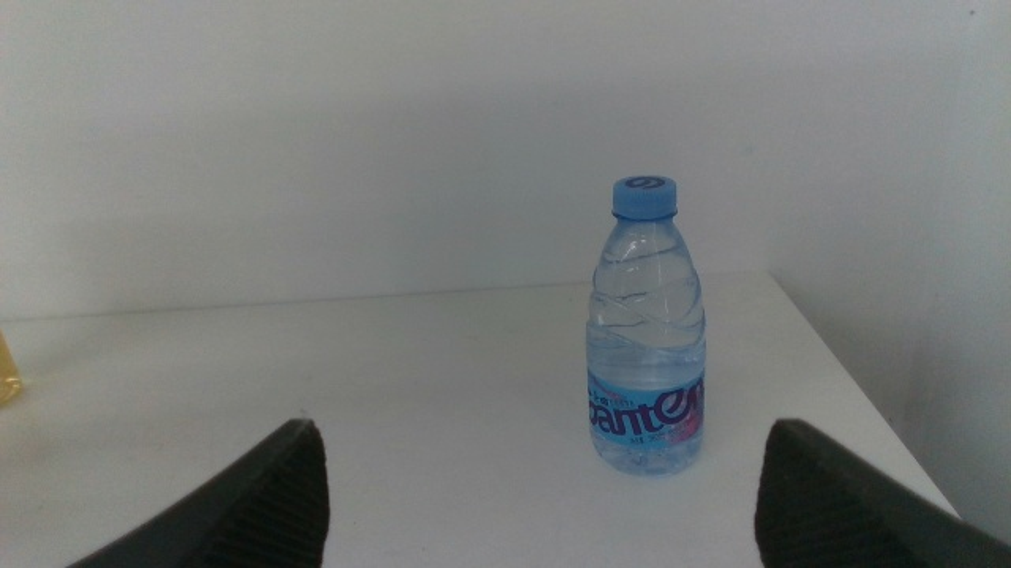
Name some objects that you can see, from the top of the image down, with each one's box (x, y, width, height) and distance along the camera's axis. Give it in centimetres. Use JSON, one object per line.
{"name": "clear plastic water bottle", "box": [586, 177, 120, 298], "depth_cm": 36.9}
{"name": "yellow object", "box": [0, 333, 22, 71], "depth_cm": 54.0}

